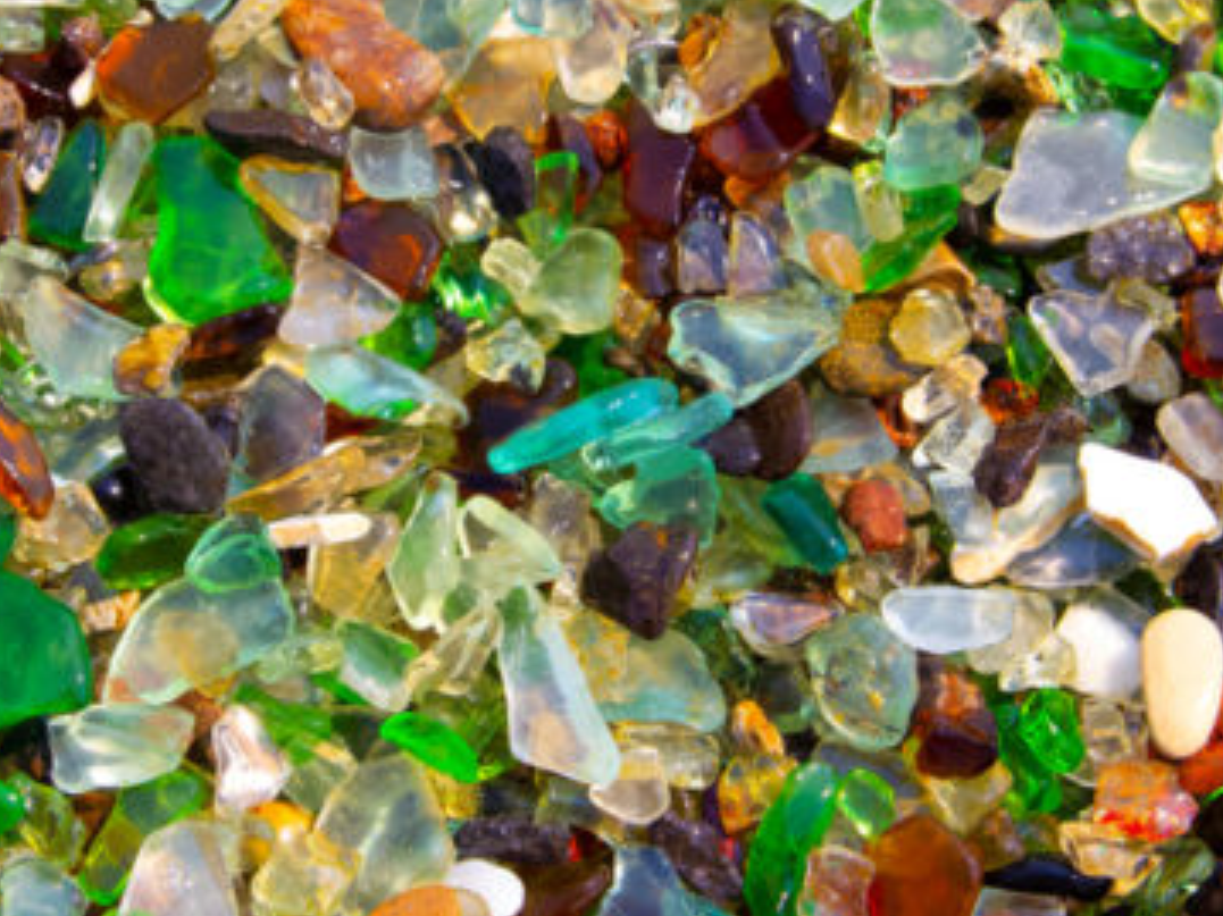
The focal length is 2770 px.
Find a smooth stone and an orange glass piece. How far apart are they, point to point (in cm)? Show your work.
Smooth stone: at (1183, 679), depth ≈ 21.5 cm
Orange glass piece: at (921, 893), depth ≈ 21.3 cm
Difference in the image plane ≈ 2.6 cm
Depth difference = 21.5 - 21.3 = 0.2 cm
Straight-line distance = √(difference in the image plane² + depth difference²) = √(2.6² + 0.2²) = 2.6 cm
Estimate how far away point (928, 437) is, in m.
0.221
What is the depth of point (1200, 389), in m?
0.225
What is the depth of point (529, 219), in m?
0.223
